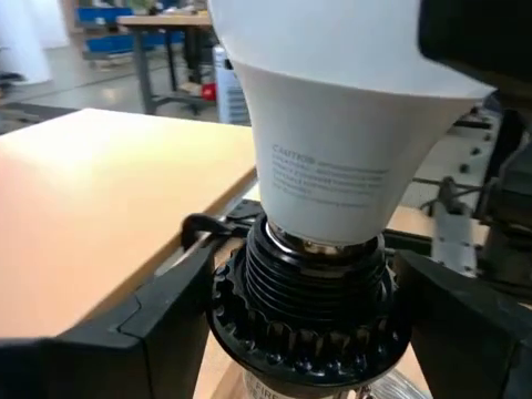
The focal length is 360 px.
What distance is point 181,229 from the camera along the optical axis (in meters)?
0.57

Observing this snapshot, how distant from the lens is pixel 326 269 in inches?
3.15

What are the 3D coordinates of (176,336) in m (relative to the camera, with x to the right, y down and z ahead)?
(-0.019, 0.028, 0.074)

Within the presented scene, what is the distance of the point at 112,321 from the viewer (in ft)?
0.21

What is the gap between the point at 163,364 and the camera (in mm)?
68

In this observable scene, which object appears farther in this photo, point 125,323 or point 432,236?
point 432,236

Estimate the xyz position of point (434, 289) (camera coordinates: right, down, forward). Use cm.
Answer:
(3.9, 2.1, 8.1)

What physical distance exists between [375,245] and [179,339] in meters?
0.05

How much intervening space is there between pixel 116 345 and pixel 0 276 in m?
0.56

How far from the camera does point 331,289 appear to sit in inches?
3.21

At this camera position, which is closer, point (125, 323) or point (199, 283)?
point (125, 323)

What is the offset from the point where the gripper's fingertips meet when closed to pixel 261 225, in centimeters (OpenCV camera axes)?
(-1.3, -1.3, -1.9)

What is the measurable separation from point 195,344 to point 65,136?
1.12 meters

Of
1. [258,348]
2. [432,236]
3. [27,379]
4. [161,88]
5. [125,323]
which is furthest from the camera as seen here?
[161,88]

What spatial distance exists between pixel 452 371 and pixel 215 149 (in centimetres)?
86.2

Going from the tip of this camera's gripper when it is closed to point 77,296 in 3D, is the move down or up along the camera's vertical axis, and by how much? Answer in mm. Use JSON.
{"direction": "down", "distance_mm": 102}

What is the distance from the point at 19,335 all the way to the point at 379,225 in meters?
0.46

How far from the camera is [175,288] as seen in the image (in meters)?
0.08

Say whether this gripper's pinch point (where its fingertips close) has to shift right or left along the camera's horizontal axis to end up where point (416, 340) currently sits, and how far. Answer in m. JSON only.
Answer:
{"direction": "right", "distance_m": 0.027}

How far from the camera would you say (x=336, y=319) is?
0.273 feet

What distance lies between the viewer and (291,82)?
0.06 meters

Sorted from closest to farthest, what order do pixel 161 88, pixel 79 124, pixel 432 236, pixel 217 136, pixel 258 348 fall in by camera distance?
pixel 258 348 → pixel 432 236 → pixel 217 136 → pixel 79 124 → pixel 161 88

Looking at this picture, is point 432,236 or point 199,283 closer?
point 199,283

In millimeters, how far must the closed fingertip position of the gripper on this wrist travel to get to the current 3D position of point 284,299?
27

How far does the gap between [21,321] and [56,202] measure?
1.040 feet

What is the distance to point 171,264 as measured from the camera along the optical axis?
0.52m

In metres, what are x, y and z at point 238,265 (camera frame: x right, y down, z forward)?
(-0.007, 0.018, 0.097)
